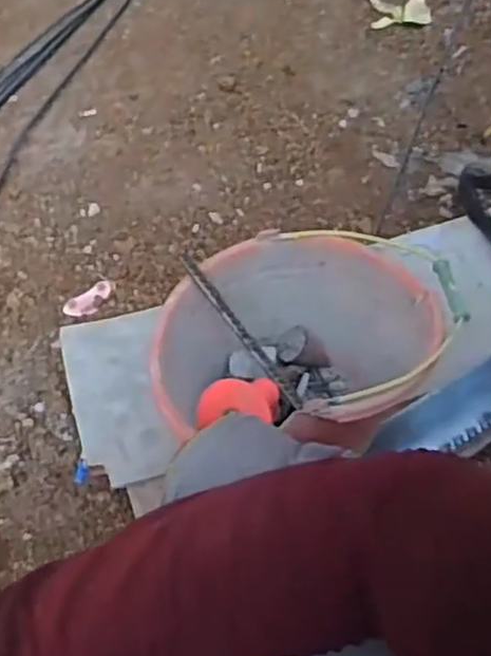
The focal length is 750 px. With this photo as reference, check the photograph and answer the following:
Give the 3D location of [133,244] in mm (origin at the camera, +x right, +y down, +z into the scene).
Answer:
(-165, -123, 1082)

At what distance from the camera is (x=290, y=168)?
45.85 inches

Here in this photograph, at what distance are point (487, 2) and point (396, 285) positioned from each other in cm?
86.0

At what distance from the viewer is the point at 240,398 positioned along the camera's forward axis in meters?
0.742

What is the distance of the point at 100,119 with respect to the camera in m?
1.187

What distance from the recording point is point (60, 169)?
3.734 ft

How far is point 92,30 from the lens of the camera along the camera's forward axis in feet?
4.198

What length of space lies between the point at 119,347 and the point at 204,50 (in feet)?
1.964

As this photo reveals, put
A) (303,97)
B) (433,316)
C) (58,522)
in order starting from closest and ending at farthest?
1. (433,316)
2. (58,522)
3. (303,97)

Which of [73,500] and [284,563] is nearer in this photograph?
[284,563]

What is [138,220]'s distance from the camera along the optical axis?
1.101 meters

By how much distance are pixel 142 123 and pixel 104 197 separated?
15.8 cm

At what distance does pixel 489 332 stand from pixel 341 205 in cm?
30.0

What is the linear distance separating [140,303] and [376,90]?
0.580 meters

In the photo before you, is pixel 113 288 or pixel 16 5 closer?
pixel 113 288

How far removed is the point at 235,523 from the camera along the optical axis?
407mm

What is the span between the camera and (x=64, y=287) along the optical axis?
3.422ft

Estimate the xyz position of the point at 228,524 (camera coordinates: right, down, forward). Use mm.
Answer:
(-9, 105, 407)

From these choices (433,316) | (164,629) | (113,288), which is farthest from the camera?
(113,288)

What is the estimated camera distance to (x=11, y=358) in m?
0.990

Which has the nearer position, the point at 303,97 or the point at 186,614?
the point at 186,614

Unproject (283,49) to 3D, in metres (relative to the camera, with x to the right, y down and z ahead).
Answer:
(0.067, -0.493, 1.289)

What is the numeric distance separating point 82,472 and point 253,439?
1.567 ft
